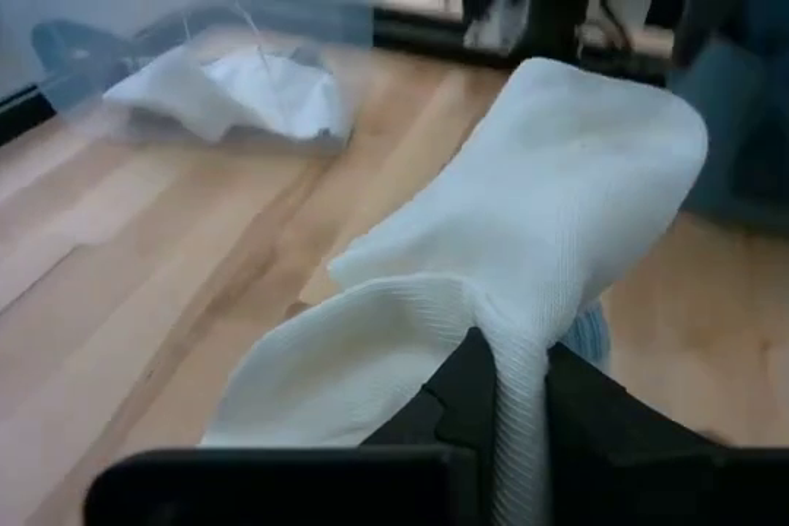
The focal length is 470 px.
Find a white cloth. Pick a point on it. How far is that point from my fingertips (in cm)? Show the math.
Where the fingertips would meet: pixel (509, 350), depth: about 11.0 cm
White cloth: pixel (254, 89), depth: about 32.9 cm
Ahead = object depth - fingertip depth = 32.9 - 11.0 = 21.9 cm
Right of the fingertips: about -15.8 cm
Down from the fingertips: about -14.4 cm
Distance = sqrt(ahead^2 + right^2 + down^2) = sqrt(21.9^2 + (-15.8)^2 + (-14.4)^2) = 30.6 cm
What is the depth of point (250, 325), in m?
0.258
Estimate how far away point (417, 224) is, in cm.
12.7
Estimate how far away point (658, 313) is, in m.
0.282
